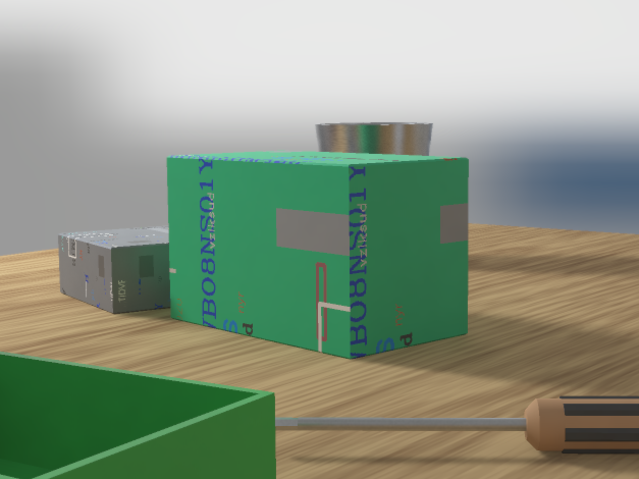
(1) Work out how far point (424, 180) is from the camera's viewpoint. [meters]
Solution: 0.468 m
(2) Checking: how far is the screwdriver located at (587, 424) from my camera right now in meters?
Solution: 0.320 m
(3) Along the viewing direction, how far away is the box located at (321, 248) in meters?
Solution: 0.455 m
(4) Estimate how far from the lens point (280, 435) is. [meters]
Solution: 0.348 m
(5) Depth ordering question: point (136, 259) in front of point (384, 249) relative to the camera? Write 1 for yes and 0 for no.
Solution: 0
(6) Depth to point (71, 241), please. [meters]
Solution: 0.592 m
